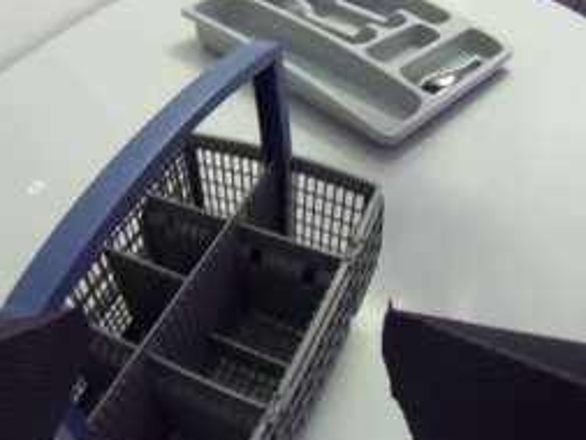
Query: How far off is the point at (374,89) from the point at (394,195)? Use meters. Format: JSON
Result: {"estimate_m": 0.159}
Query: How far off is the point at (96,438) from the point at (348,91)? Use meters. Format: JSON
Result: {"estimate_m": 0.486}
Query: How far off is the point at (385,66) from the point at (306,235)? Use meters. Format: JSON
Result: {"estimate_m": 0.272}
